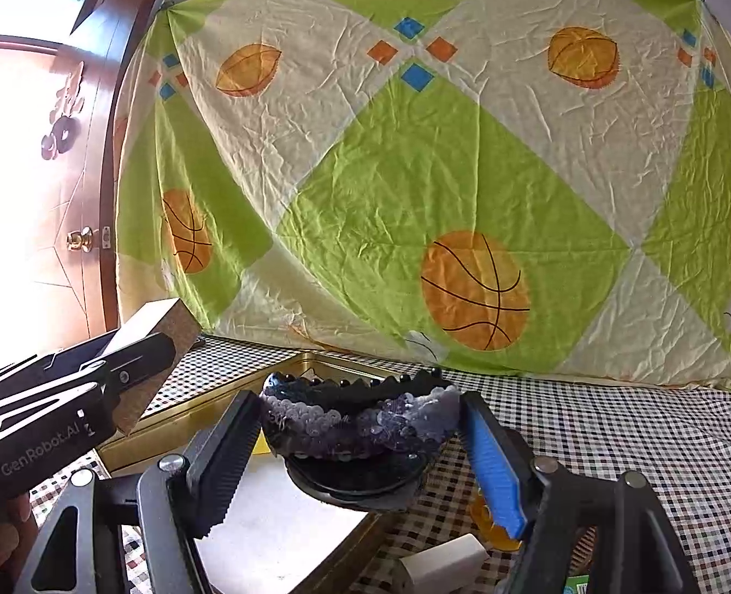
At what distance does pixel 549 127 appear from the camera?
366 mm

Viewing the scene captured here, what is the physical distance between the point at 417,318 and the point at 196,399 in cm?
30.5

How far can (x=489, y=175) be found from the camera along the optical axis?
0.402 metres

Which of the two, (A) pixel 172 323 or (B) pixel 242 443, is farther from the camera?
(A) pixel 172 323

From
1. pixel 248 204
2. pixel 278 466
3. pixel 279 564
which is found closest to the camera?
pixel 279 564

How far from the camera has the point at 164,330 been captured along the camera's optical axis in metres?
0.149

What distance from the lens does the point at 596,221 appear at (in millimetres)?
366

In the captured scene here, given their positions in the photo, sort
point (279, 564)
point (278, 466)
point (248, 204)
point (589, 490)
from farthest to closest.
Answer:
point (248, 204) → point (278, 466) → point (279, 564) → point (589, 490)

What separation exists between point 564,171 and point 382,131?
257 millimetres

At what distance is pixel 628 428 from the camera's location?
0.289 meters

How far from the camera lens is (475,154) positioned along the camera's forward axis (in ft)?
1.321

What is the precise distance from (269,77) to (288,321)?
0.422m

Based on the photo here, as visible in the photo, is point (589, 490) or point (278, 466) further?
point (278, 466)

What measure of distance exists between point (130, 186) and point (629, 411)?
3.207 ft

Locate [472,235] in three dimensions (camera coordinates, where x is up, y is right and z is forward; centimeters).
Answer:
(8.1, 14.1, 42.1)

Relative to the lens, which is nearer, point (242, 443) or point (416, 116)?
point (242, 443)

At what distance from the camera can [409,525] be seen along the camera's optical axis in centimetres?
19.6

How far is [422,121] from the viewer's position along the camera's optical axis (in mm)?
415

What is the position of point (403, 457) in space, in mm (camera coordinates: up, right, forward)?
(-55, 13, 106)

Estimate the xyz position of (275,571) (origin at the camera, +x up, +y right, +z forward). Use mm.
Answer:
(-161, -52, 143)

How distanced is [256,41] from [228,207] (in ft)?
1.068

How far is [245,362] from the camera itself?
0.495 metres

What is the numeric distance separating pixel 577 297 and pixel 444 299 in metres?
0.187
